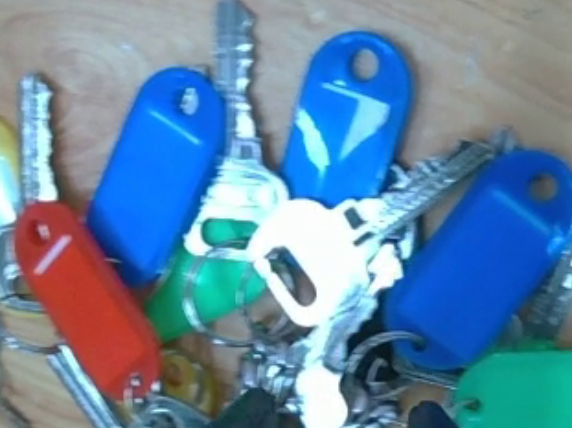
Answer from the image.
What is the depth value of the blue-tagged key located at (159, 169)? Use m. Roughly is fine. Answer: I'd say 0.16 m.
